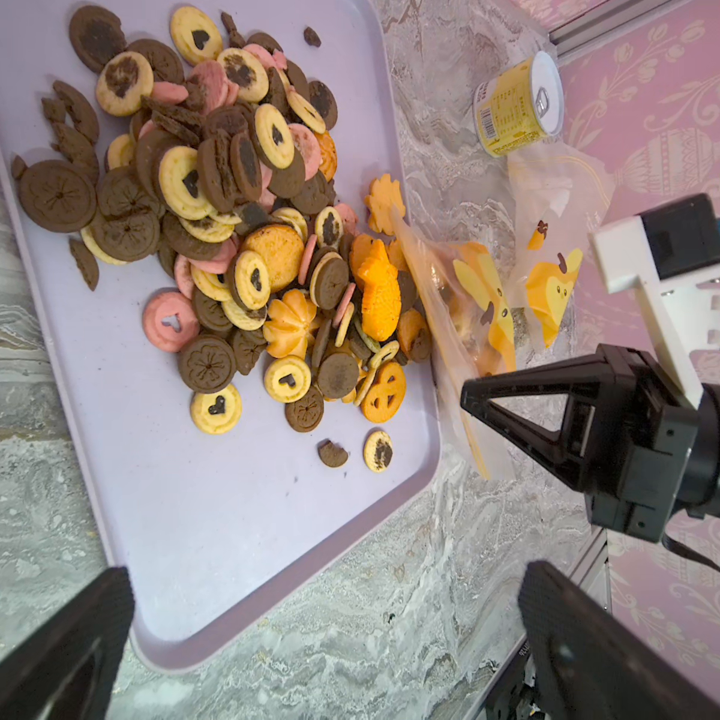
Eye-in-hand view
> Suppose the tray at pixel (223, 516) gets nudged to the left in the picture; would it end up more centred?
no
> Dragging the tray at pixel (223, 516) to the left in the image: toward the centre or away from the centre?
away from the centre
